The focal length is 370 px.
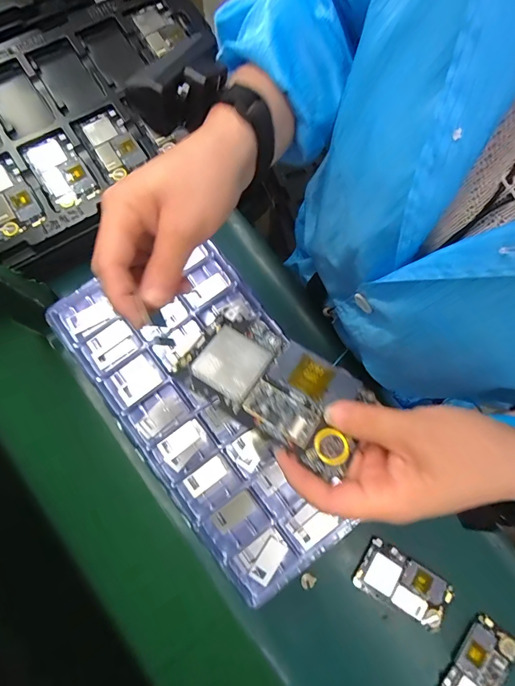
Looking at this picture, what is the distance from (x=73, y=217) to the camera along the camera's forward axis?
0.510 meters

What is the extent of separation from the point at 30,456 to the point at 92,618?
0.884ft

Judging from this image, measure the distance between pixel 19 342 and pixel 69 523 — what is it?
0.311 m

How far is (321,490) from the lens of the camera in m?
0.211

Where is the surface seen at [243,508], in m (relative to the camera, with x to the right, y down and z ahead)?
(-0.015, 0.174, 0.388)

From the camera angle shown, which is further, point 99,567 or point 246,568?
point 99,567

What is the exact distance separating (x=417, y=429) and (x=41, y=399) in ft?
1.992

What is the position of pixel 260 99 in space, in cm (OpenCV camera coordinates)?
(0.2, -15.2, 23.0)

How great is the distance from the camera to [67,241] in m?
0.524

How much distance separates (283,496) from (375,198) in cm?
30.9

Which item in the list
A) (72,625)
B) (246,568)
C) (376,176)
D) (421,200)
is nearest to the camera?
(421,200)

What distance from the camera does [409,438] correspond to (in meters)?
0.201

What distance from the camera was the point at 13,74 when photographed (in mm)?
577

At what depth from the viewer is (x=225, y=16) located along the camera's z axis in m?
0.256

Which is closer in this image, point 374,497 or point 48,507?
point 374,497

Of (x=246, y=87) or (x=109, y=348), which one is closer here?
(x=246, y=87)

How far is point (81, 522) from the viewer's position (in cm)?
62.1

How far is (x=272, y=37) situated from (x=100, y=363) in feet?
1.113

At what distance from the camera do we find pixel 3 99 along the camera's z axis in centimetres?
57.0

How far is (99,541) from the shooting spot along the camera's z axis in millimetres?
619

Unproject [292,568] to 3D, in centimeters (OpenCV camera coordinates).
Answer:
(3.6, 22.9, 37.3)

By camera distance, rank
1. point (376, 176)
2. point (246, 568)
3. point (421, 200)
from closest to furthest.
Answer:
point (421, 200), point (376, 176), point (246, 568)

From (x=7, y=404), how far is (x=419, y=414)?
2.040 ft
